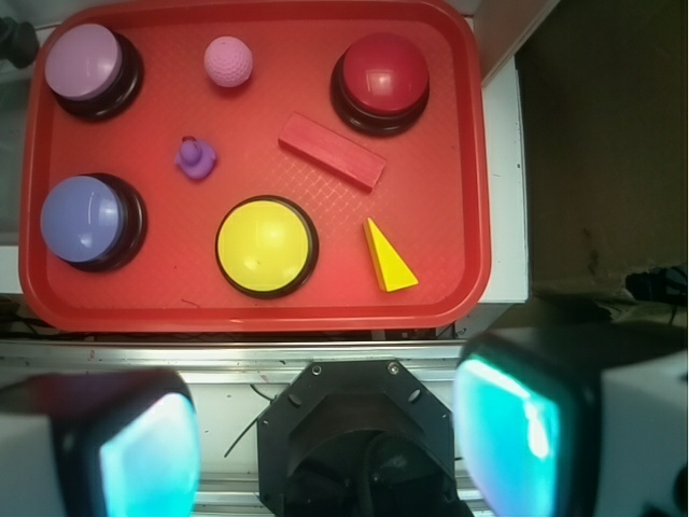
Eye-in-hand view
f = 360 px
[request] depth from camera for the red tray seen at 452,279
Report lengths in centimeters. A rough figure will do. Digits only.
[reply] 31
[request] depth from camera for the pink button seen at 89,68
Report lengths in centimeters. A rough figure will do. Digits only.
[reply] 28
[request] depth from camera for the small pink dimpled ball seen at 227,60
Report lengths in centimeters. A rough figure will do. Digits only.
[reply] 28
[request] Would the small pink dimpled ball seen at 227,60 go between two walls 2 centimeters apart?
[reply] No.
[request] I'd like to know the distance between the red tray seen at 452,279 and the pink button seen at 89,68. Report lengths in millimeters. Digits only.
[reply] 357
